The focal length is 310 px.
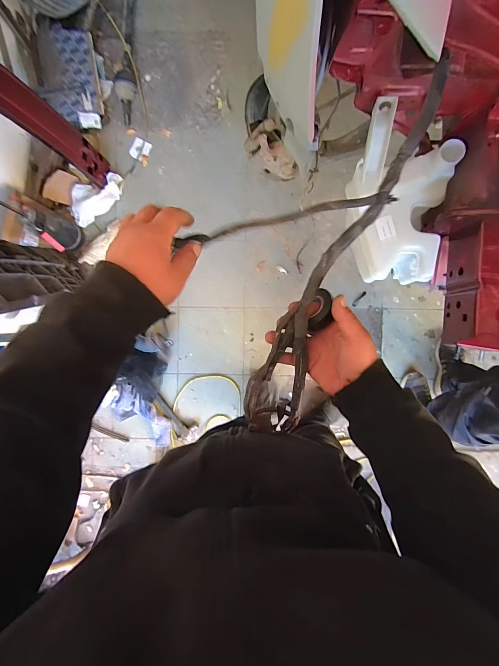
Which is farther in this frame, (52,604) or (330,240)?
(330,240)

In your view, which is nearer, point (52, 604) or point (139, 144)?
point (52, 604)

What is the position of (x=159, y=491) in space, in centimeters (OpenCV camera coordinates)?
(-10.2, 18.0, 35.1)

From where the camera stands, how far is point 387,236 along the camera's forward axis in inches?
21.96

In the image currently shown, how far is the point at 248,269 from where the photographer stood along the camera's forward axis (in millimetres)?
1386

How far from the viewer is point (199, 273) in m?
1.389

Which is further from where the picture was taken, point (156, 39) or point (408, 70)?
point (156, 39)

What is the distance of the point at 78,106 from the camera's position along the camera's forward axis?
4.430 ft

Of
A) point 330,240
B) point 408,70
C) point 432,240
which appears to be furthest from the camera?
point 330,240

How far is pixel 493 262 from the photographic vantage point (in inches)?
19.43

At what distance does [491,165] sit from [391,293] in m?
0.881

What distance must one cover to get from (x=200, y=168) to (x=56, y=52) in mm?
775

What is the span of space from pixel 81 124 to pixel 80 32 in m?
0.384

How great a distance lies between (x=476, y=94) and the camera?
1.478 feet

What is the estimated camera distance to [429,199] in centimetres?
55.5

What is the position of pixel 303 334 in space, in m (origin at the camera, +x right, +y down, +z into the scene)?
(0.076, 0.003, 0.434)

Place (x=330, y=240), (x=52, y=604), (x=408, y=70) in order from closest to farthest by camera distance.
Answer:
(x=52, y=604) → (x=408, y=70) → (x=330, y=240)

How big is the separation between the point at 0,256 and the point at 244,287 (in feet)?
2.982

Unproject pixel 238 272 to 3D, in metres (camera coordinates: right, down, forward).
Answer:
(-0.048, -0.273, 1.391)

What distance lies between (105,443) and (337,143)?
1.502 metres

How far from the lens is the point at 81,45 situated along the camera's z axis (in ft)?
4.412

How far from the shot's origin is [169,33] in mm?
1404

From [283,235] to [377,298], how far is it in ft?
1.628
